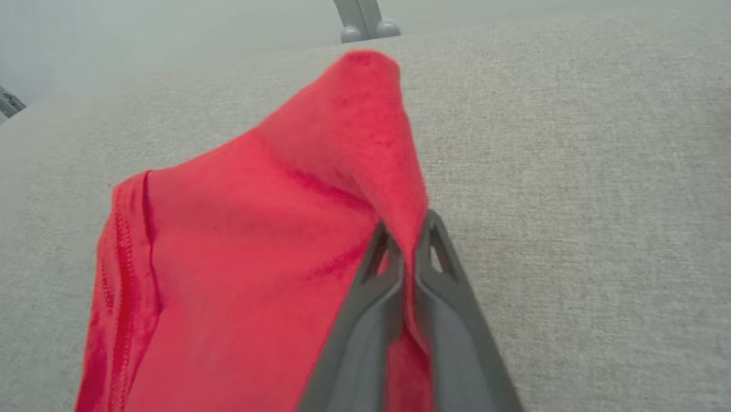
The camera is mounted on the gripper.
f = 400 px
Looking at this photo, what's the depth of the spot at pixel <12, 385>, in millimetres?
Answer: 245 mm
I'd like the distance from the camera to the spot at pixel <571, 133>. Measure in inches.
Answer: 8.8 in
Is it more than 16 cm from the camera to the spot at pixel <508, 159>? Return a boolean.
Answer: True
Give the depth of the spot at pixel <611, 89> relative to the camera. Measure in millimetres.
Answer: 239 mm
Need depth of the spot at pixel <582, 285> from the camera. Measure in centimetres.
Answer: 17.1 cm
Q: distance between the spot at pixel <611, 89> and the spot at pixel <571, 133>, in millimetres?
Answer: 49 mm
